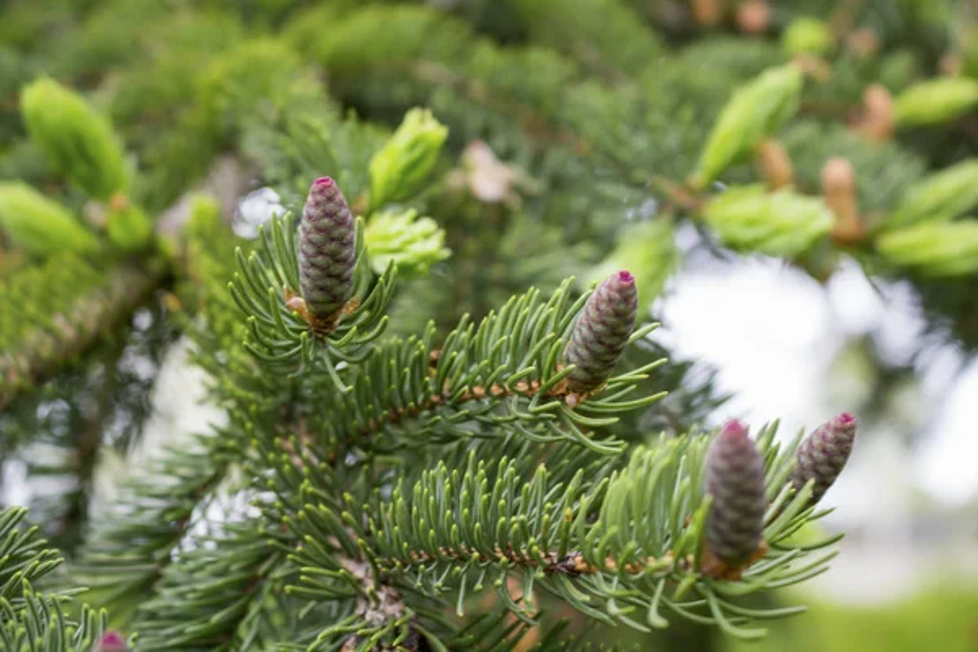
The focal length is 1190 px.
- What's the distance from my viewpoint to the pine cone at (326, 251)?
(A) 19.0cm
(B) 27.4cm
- B
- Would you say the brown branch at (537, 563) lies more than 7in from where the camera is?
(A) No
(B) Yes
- B
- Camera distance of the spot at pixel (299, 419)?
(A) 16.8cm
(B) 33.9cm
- B
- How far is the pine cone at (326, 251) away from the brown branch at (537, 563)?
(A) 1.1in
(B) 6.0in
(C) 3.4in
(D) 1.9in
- C
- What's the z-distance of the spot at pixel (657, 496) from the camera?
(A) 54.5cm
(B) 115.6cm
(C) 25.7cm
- C
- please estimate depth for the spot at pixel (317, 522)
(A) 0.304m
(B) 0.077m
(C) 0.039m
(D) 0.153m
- A
